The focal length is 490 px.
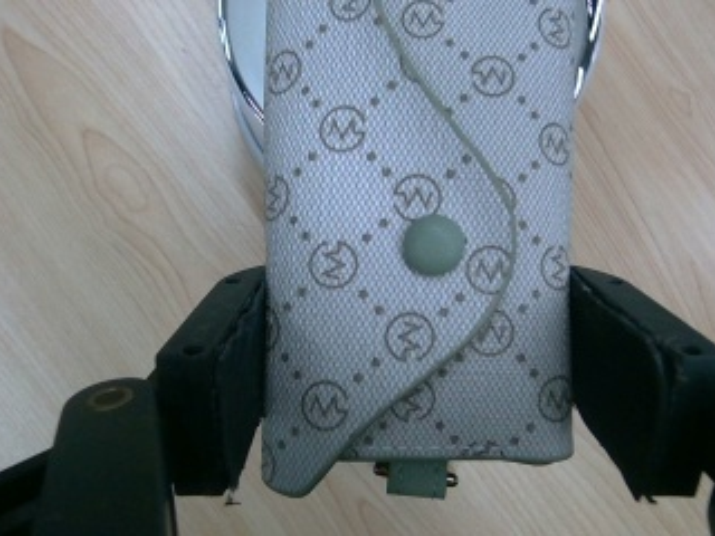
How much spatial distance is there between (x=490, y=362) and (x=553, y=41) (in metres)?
0.059

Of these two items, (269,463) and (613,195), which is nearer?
(269,463)

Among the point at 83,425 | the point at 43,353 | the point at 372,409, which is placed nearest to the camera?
the point at 83,425

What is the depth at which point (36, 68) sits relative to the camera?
0.741ft

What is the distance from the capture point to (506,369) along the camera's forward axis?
84 millimetres

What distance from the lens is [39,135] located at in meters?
0.223

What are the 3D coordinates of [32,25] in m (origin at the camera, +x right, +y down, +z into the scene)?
(-0.149, -0.111, 0.227)

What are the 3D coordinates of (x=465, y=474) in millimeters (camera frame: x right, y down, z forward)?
(54, 103, 239)

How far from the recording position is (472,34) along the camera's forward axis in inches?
3.33

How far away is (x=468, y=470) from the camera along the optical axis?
240mm

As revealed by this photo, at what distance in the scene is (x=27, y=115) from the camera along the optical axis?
224 mm

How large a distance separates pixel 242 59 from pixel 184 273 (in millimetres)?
102

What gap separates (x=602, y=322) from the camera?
7.9 centimetres

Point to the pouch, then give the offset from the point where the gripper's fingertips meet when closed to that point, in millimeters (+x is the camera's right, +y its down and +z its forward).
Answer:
(418,168), offset (-3, -24, -28)

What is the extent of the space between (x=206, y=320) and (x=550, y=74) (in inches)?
2.86

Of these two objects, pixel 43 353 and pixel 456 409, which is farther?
pixel 43 353

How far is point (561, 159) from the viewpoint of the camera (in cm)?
8.6

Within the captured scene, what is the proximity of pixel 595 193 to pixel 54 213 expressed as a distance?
10.66 inches
